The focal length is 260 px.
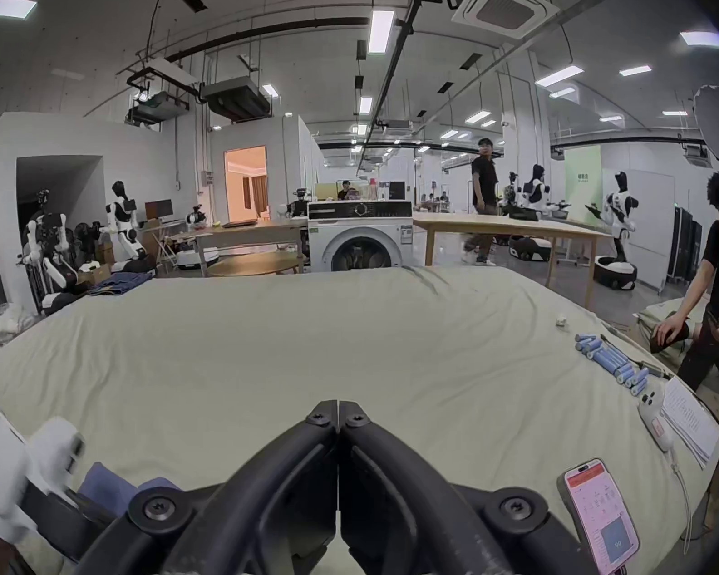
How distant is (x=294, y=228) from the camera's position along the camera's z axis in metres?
1.567

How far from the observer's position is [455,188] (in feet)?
22.791

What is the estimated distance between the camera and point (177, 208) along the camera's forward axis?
492.1cm

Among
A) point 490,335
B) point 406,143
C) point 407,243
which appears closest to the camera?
point 490,335

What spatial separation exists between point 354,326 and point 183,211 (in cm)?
630.1

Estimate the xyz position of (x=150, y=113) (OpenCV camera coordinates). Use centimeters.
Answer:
(-435.8, -378.6, 340.4)

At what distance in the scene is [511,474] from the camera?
214mm

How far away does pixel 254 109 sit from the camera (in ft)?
15.048

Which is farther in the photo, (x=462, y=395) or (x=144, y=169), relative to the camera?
(x=144, y=169)

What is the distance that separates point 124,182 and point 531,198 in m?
7.282

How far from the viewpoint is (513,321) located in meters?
0.566

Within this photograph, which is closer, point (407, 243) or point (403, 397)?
point (403, 397)

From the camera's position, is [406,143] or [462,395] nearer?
[462,395]

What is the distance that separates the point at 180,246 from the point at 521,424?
4450mm

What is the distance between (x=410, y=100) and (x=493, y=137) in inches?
118.91

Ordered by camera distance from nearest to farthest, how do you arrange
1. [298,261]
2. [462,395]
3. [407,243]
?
[462,395]
[407,243]
[298,261]

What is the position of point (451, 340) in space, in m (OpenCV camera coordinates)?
(0.191, 0.108, 0.508)

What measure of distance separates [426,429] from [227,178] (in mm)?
6942

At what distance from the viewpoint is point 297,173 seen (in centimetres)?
573.8

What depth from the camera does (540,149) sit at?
4773 mm

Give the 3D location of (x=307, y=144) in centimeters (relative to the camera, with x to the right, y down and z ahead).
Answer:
(-137.6, -394.8, 631.5)

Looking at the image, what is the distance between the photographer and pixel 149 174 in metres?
3.980

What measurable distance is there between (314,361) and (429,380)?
20.4cm
